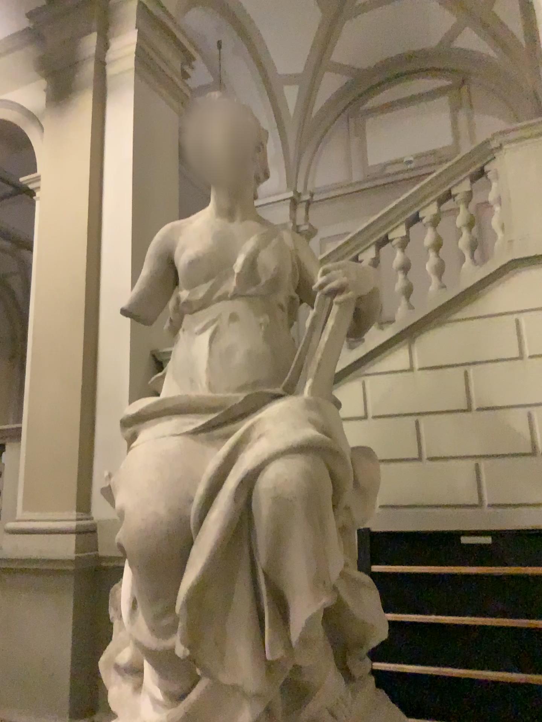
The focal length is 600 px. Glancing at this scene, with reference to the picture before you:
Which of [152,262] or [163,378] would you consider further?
[152,262]

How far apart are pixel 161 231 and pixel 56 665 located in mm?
3143

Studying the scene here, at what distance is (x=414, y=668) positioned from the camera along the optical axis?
10.1 feet

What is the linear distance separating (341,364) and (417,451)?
78 centimetres

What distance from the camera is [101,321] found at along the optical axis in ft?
15.8

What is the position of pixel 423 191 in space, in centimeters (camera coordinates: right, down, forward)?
(110, -116, 432)

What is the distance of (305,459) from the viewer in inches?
80.9

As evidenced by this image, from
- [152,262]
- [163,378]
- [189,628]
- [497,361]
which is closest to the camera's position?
[189,628]

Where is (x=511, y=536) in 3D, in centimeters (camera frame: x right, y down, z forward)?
(131, 99, 326)

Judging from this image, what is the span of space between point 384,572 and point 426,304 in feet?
5.85

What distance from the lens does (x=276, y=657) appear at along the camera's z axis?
191 centimetres

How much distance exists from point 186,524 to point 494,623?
188cm

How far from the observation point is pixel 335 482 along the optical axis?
2.17 m

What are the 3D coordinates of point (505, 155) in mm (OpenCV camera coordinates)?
(1613, -1358, 4129)

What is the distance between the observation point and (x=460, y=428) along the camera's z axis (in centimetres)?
386

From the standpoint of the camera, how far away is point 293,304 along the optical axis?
2.89m

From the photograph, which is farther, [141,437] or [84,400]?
[84,400]

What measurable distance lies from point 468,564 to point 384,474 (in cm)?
92

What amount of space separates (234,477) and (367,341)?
2310mm

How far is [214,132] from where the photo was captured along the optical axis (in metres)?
2.99

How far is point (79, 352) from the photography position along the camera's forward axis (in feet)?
15.6

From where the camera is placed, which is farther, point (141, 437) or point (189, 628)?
point (141, 437)

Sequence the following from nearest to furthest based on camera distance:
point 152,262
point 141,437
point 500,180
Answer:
point 141,437, point 152,262, point 500,180
